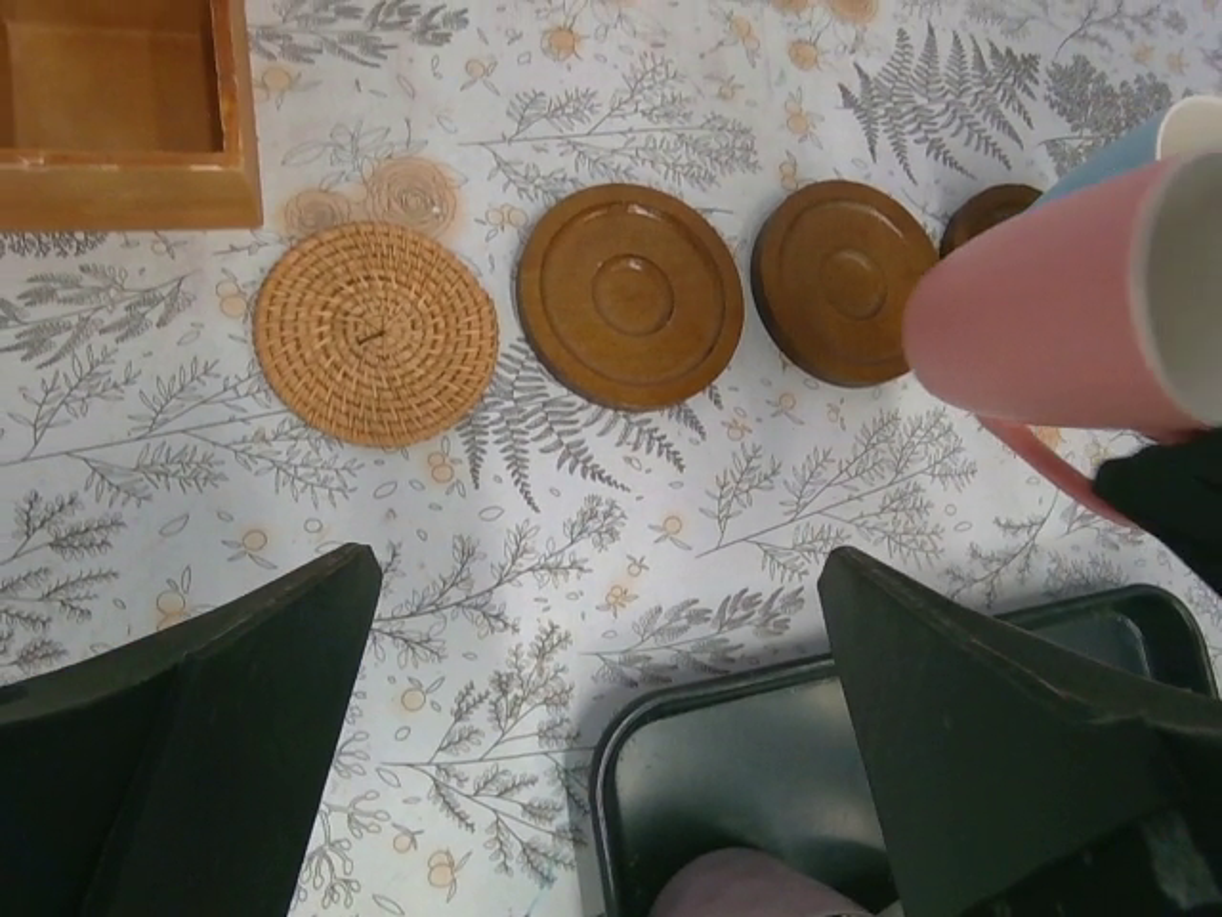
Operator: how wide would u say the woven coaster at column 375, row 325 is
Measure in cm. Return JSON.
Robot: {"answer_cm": 9.9}
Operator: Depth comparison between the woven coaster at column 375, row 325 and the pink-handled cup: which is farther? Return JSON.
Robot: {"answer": "woven coaster"}
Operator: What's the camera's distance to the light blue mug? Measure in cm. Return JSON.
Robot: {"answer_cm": 33.6}
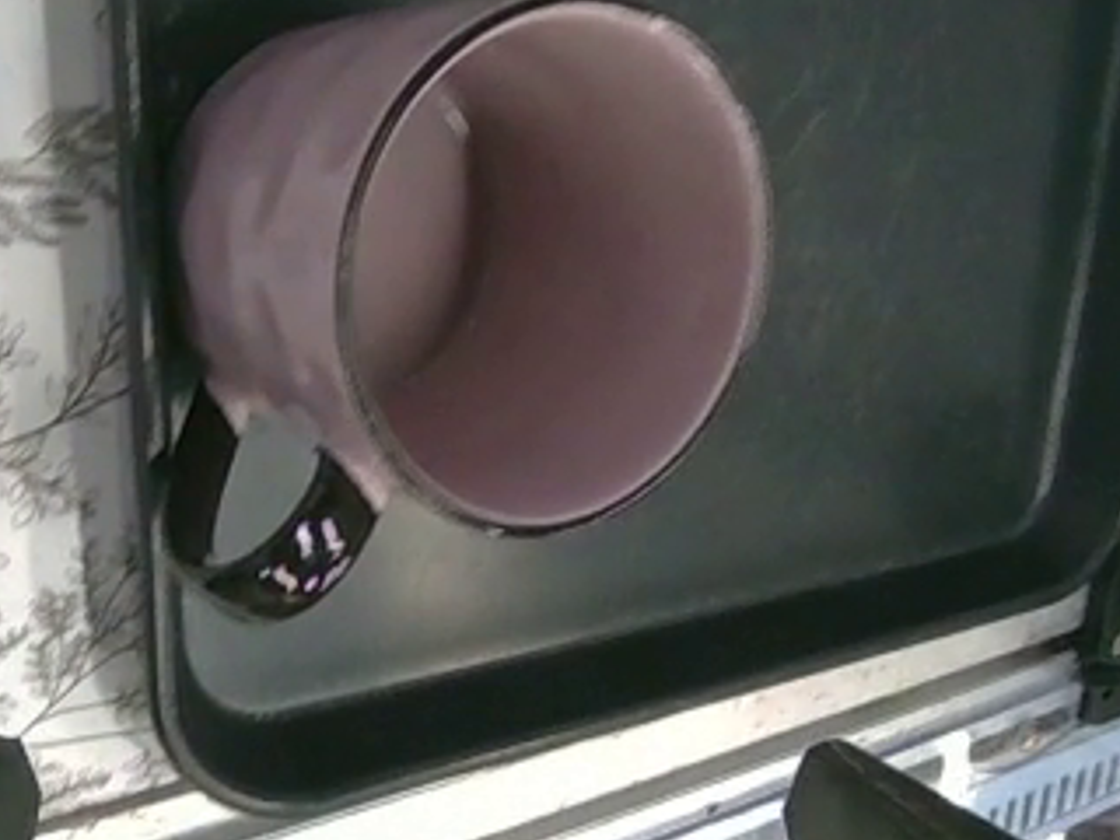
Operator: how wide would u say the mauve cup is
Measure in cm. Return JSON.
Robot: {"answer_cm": 10.6}
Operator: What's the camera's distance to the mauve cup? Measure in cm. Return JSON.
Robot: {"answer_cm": 30.4}
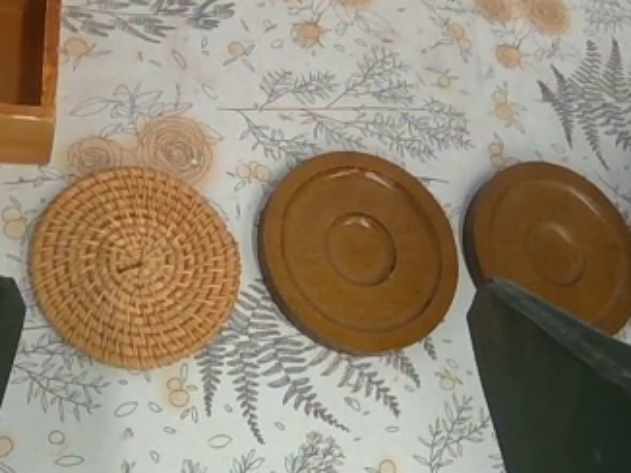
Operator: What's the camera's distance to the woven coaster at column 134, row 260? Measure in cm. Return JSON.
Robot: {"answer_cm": 35.7}
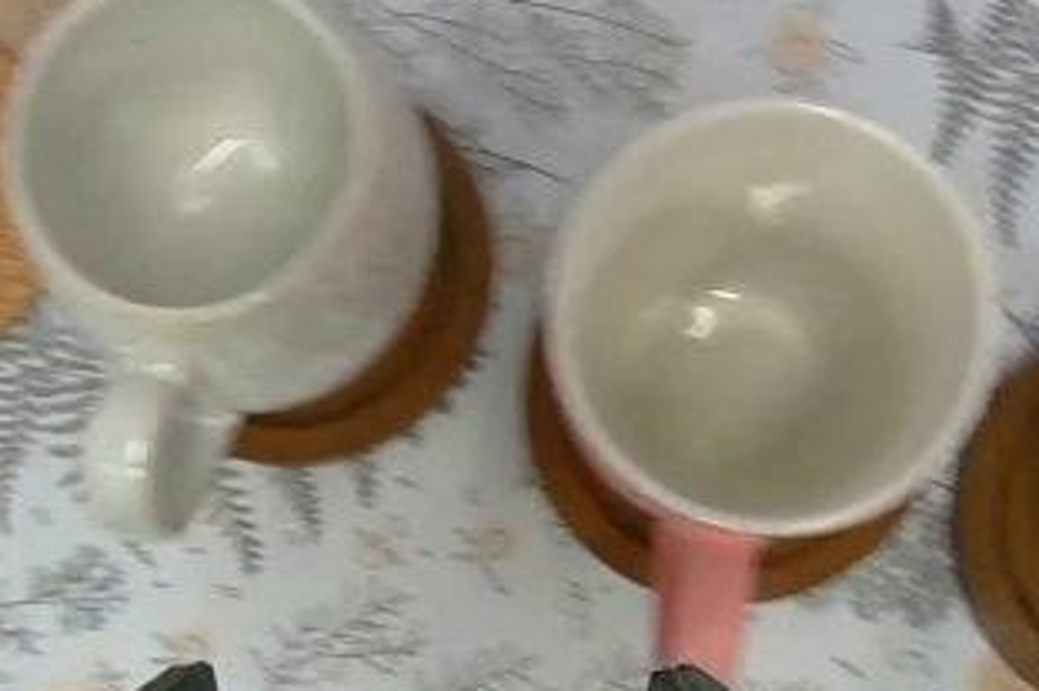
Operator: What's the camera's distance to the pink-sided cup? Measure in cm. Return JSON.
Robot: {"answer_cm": 33.8}
